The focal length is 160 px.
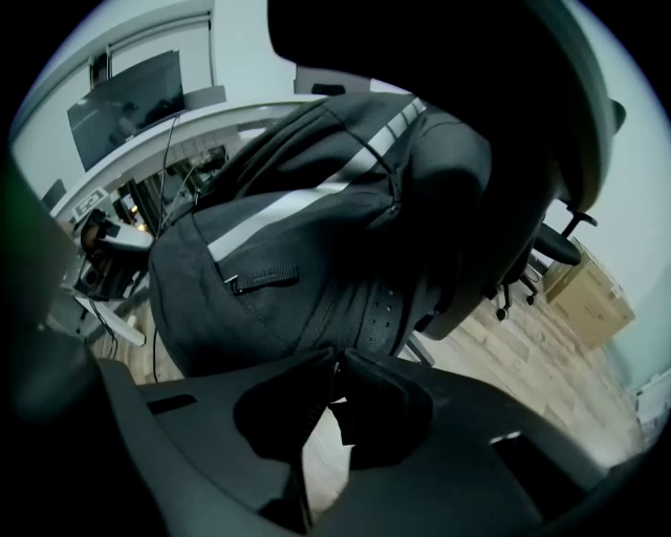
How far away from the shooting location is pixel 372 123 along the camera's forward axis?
157mm

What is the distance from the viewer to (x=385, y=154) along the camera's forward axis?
173mm

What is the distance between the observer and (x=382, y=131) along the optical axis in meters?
0.16

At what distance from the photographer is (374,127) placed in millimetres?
159

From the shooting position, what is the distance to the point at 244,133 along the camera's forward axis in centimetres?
75.1

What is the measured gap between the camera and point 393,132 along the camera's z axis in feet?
0.54

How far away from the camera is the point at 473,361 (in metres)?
0.50
